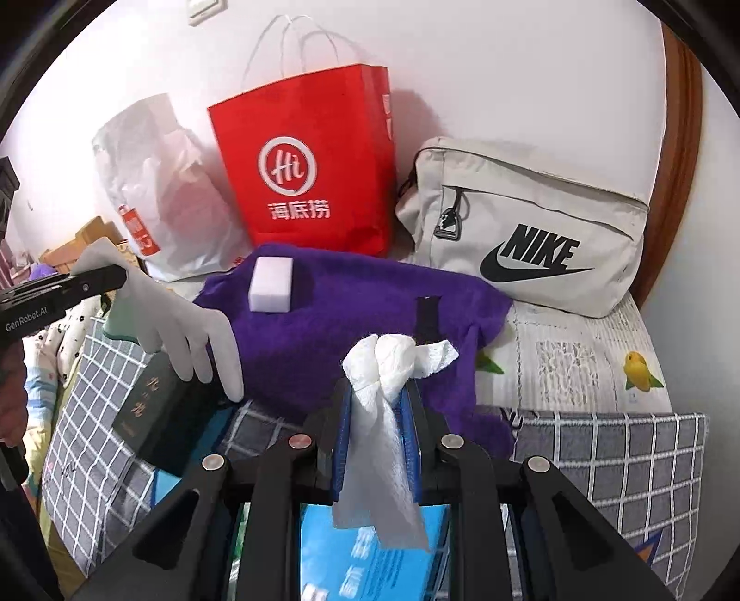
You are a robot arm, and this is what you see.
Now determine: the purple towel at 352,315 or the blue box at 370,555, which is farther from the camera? purple towel
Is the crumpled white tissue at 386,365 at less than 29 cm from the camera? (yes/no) Yes
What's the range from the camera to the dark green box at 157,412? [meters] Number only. 0.193
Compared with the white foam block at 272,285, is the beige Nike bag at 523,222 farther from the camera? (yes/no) No
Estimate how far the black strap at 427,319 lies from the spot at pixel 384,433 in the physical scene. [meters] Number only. 0.229
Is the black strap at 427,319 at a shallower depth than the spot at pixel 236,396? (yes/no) No
